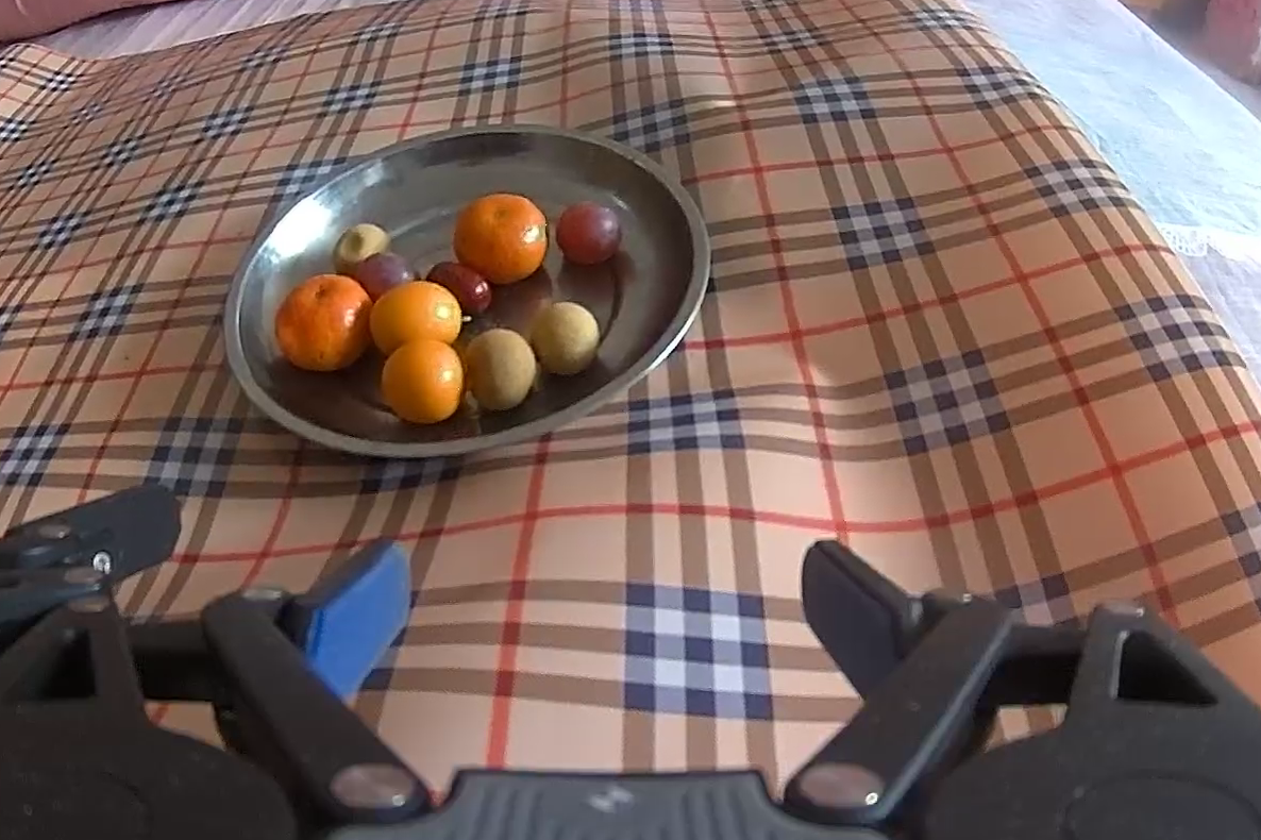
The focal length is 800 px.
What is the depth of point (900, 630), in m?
0.09
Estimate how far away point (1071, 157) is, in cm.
33.3
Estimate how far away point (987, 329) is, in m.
0.29
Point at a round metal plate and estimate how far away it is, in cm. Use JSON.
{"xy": [645, 297], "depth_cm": 33.6}
